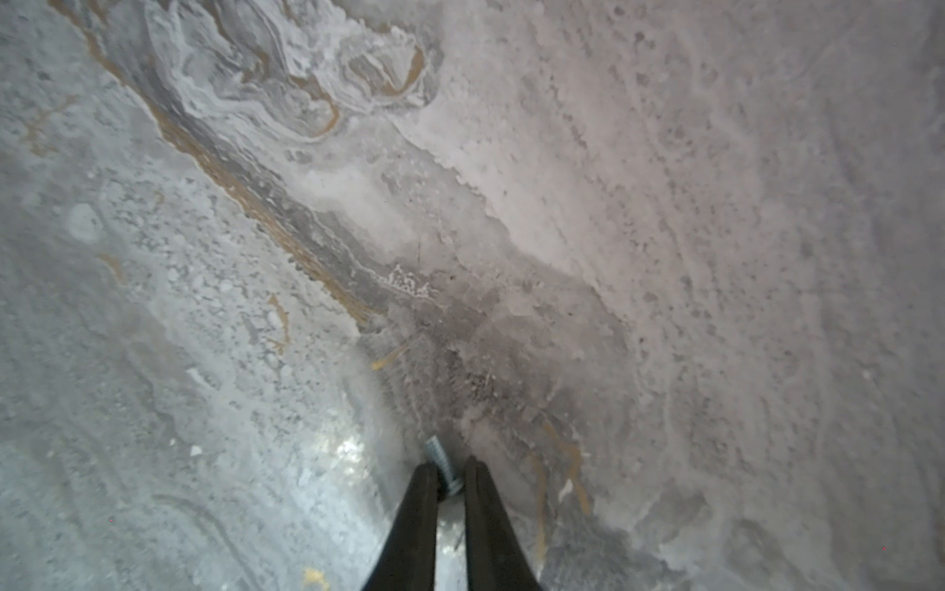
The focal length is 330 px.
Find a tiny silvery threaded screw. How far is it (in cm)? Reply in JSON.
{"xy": [435, 451], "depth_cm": 9.8}
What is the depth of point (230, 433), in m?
0.100
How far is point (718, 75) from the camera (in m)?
0.088
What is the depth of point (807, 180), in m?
0.089
